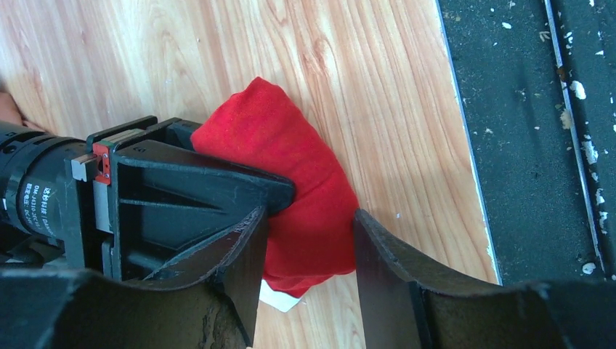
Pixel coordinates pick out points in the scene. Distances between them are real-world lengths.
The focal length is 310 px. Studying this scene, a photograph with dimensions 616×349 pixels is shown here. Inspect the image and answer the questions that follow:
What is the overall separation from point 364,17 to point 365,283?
0.391 ft

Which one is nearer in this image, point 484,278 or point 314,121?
point 484,278

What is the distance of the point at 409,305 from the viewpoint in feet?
0.214

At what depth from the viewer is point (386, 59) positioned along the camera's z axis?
0.481 feet

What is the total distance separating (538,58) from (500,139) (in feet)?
0.122

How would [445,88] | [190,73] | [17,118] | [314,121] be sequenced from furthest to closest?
[17,118], [190,73], [314,121], [445,88]

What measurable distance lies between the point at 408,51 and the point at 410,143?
4.1cm

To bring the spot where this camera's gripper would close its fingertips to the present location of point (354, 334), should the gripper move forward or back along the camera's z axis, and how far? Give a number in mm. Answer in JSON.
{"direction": "forward", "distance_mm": 35}

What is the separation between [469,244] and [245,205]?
105 mm

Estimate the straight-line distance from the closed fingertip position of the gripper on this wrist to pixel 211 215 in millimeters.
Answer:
48

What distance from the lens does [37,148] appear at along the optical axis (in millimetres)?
167

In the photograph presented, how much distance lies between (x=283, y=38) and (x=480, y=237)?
0.461 ft

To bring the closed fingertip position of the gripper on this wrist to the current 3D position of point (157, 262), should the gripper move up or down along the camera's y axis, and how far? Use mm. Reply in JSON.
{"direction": "down", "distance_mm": 27}

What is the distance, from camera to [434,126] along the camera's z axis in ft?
0.466

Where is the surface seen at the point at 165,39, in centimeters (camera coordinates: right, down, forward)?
(-10.1, -9.4, 21.3)

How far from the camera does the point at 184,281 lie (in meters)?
0.067

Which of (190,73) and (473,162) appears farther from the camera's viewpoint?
(190,73)

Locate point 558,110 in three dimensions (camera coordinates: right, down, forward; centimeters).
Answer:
(10.7, -2.9, 13.6)

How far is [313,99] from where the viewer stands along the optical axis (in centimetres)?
16.9

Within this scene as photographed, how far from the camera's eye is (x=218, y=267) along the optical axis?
3.11 inches

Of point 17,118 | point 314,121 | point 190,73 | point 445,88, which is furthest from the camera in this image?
point 17,118

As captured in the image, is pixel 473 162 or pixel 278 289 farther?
pixel 278 289

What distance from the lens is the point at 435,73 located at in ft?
0.451

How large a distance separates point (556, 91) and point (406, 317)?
0.421 feet

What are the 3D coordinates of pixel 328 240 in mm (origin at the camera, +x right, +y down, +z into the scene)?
(7, 30, 151)

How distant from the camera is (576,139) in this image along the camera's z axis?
0.441ft

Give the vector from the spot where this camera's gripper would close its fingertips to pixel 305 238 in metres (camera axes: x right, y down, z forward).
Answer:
(-0.003, 0.011, 0.001)
